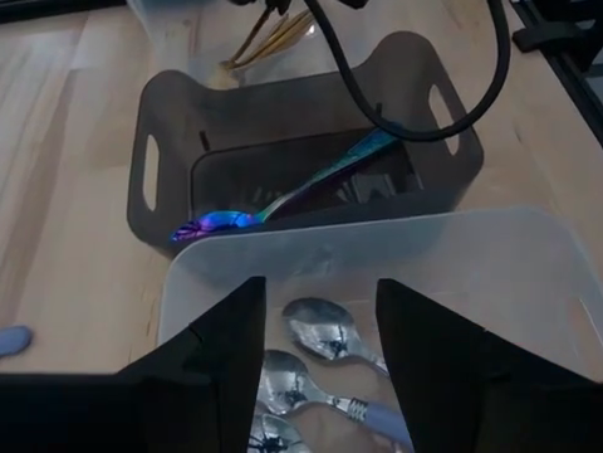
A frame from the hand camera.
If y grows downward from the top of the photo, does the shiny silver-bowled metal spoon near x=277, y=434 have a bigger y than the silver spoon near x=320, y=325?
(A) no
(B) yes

(B)

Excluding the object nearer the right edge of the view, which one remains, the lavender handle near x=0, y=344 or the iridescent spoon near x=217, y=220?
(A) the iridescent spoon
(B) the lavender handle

(B)

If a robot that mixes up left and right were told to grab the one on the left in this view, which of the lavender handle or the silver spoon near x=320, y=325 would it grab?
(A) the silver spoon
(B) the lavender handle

(A)

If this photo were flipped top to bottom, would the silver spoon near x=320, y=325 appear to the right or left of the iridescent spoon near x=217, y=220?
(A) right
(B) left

(A)

